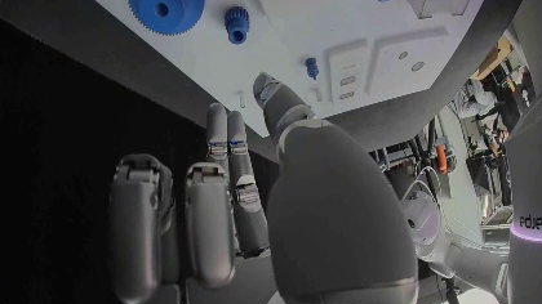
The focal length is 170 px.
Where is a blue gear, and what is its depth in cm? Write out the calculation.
Location: (236, 19)
Edge pixels: (237, 7), (237, 44)
Size in pixels = 44 - 7 = 37 px
Real size: about 2.7 cm
Depth = focal length * real size / size in pixels = 170 * 2.7 / 37 = 12.4 cm
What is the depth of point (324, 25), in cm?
15.1
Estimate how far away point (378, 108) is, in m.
0.343
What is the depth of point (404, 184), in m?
1.308
